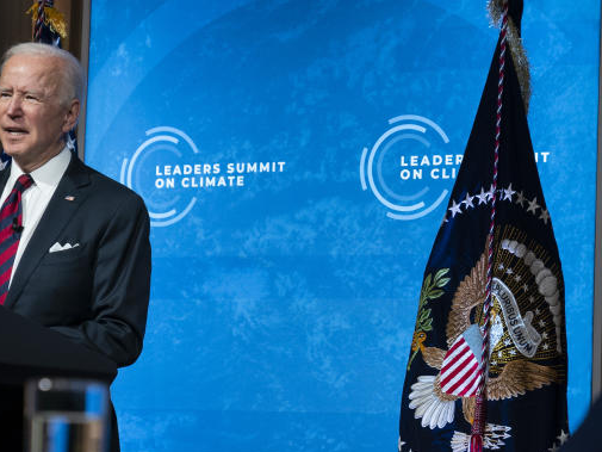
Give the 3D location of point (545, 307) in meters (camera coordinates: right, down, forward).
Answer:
(0.65, 0.22, 9.56)

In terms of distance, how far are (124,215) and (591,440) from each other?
4.91 metres

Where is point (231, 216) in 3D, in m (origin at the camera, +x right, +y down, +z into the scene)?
(-0.22, -0.03, 11.61)

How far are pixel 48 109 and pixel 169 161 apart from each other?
3.32m

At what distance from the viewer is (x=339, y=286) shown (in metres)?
11.2

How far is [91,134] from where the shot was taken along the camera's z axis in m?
12.2

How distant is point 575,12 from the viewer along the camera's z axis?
1038 cm

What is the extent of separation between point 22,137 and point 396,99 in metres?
2.74

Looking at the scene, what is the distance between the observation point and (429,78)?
1096 centimetres

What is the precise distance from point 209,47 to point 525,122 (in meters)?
2.34

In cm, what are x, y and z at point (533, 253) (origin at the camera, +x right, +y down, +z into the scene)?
(62, 7, 962)

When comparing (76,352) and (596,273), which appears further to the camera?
(596,273)

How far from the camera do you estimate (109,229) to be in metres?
8.21

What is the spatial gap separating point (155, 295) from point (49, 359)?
5071 millimetres

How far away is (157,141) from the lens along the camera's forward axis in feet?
39.2

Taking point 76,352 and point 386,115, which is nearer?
point 76,352

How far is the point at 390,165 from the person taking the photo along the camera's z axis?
11.0 metres

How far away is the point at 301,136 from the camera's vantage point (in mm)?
11437

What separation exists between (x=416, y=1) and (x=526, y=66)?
1.36 meters

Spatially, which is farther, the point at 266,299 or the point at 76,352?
the point at 266,299

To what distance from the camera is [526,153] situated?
9679 mm
